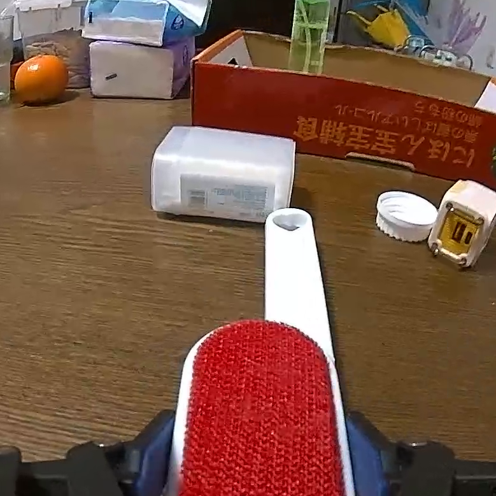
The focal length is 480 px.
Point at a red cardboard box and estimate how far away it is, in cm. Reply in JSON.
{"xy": [374, 121], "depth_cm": 35.2}
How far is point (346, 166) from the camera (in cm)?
36.8
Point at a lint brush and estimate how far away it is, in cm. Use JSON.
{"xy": [265, 440], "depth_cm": 11.8}
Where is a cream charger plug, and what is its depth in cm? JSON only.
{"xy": [466, 223], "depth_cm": 25.9}
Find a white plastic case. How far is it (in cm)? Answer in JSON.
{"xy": [224, 178], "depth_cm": 25.5}
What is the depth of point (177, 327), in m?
0.213
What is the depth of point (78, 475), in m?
0.085
